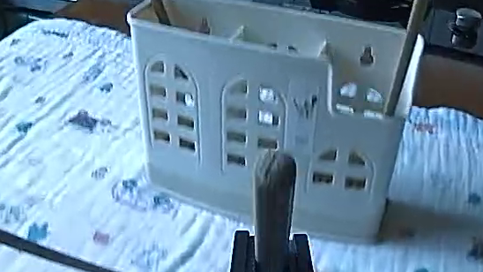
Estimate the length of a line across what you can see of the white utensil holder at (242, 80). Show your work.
True size ~ 18.3 cm
Opposite edges: (138, 89), (399, 139)
Apparent size = sqrt((399 - 138)**2 + (139 - 89)**2) = 266 px
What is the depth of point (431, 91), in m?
0.59
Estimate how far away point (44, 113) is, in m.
0.51
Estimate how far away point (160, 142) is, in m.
0.40
